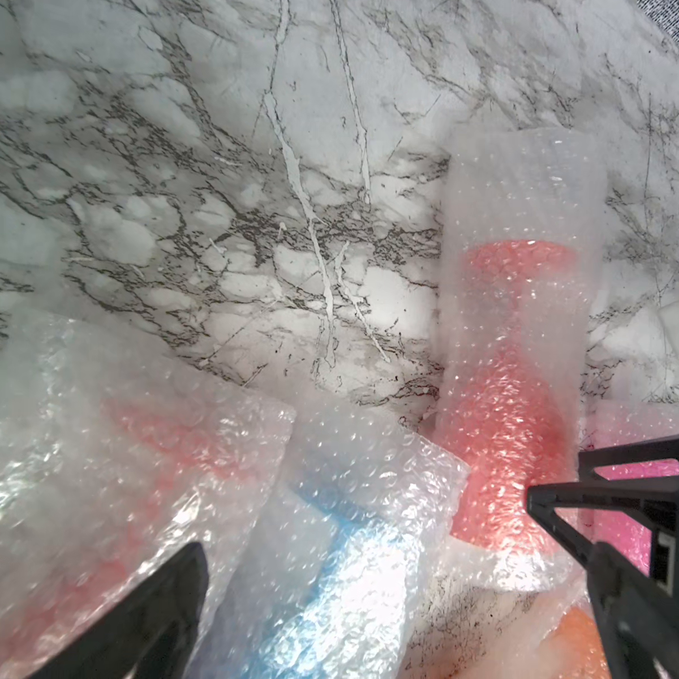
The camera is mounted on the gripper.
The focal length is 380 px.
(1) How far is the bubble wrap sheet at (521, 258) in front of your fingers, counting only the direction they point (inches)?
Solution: ~6.6 inches
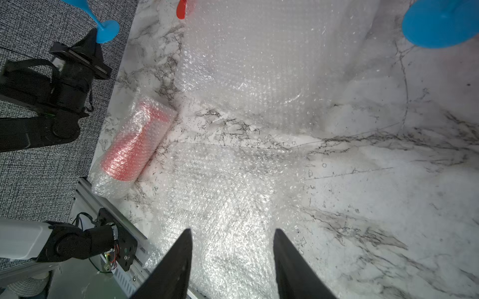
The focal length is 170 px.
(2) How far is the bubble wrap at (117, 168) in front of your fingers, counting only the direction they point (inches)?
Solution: ~10.3 inches
